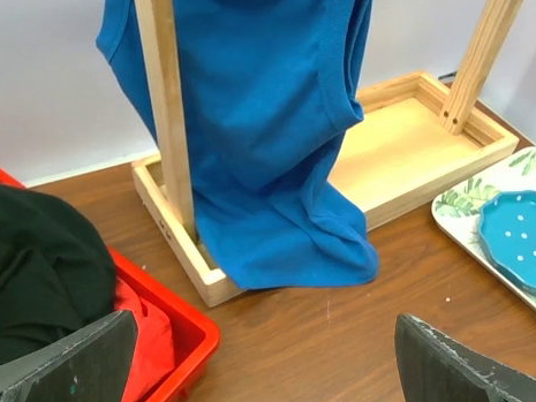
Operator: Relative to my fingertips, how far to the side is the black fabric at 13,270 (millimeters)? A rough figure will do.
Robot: left by 262 millimetres
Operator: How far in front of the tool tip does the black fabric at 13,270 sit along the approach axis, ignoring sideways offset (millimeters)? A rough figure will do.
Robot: approx. 199 millimetres
